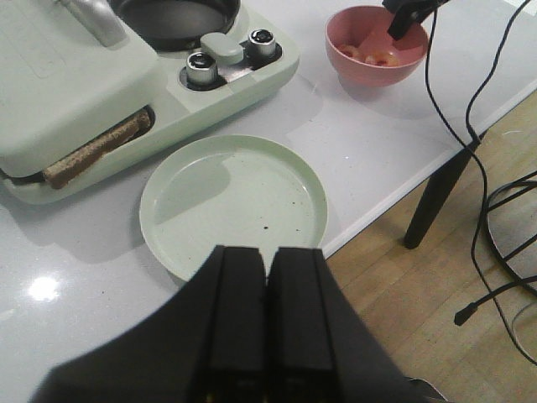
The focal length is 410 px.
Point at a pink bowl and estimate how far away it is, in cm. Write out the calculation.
Position in the image: (394, 56)
Opposite edges: (325, 46), (427, 46)
Apparent span = 427 − 325 = 102 px
True span ≈ 13.6 cm
Depth = focal length × true span ÷ apparent span = 410 × 13.6 ÷ 102 = 54.7 cm
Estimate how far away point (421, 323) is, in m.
1.170
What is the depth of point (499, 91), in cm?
57.2
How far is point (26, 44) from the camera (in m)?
0.387
